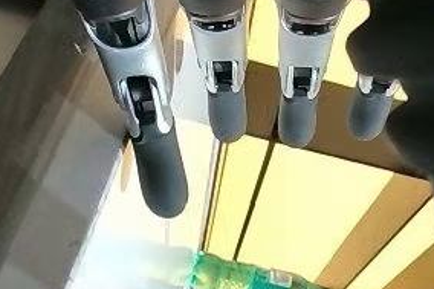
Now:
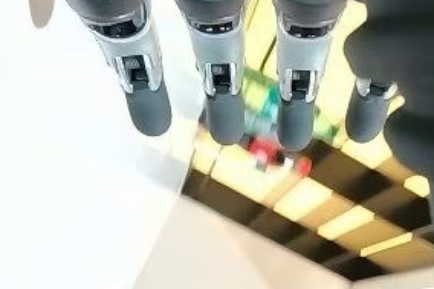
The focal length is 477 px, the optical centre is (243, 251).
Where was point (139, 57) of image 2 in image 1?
moved
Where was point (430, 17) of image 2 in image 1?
on the gripper
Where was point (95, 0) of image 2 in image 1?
on the gripper
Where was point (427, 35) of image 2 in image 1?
on the gripper
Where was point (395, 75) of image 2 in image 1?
on the gripper
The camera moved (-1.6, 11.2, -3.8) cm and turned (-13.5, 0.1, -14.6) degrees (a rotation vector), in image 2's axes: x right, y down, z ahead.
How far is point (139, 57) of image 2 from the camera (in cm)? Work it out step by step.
Same point in image 1: it moved, so can't triangulate
Depth by eye: about 13.1 cm
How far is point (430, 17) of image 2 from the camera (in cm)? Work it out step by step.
Same point in image 1: it moves with the camera, so can't triangulate
Depth by eye: about 5.4 cm
